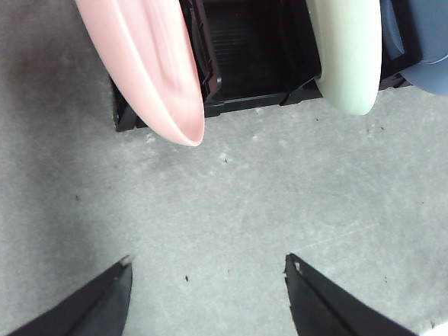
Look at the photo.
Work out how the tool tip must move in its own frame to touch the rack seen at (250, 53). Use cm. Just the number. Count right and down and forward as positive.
(4.2, -7.1, 29.2)
